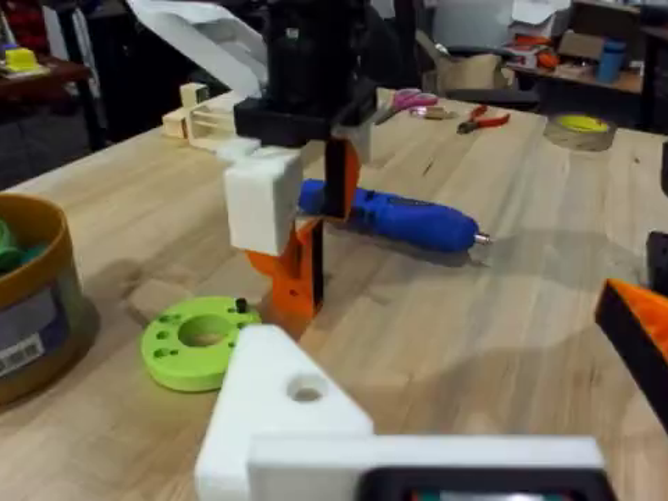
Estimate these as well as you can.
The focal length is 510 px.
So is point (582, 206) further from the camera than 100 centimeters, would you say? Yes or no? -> no
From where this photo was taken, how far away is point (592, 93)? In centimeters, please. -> 215.2 centimeters
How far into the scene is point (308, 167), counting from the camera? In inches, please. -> 27.0 inches
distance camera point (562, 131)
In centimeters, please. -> 77.8 centimeters
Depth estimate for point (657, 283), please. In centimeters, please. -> 44.4 centimeters
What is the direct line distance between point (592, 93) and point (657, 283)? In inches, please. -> 80.0 inches
